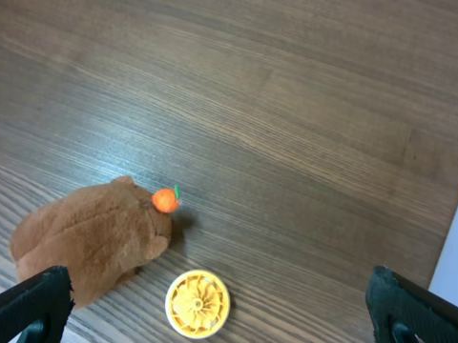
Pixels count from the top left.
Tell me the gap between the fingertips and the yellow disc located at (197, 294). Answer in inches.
The fingertips are 6.5 in from the yellow disc located at (197, 294).
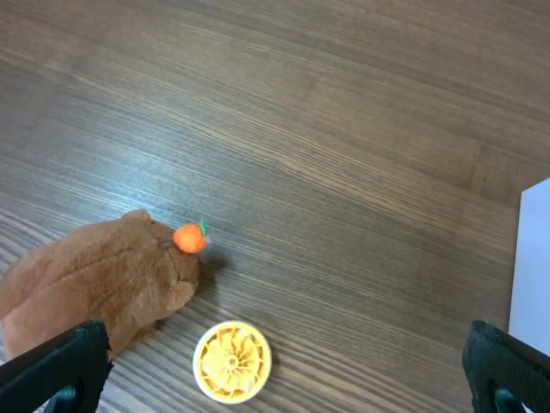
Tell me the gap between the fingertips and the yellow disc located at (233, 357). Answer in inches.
The fingertips are 6.5 in from the yellow disc located at (233, 357).
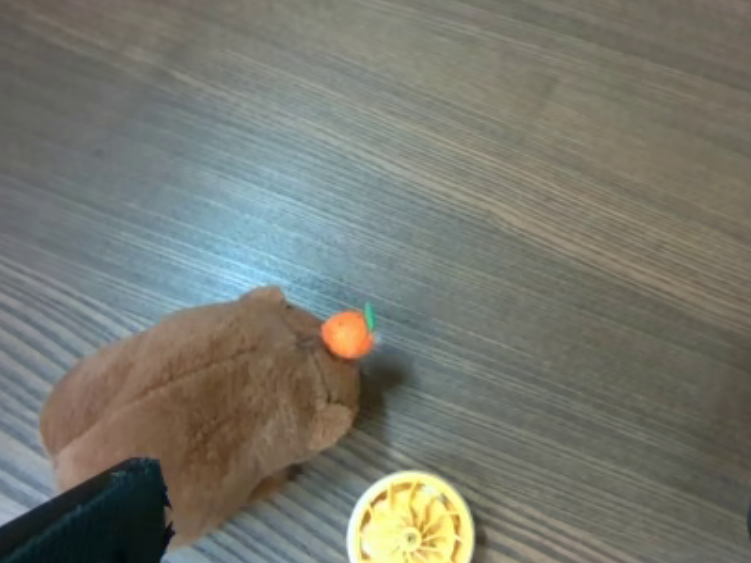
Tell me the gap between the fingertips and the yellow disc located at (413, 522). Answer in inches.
The fingertips are 6.5 in from the yellow disc located at (413, 522).
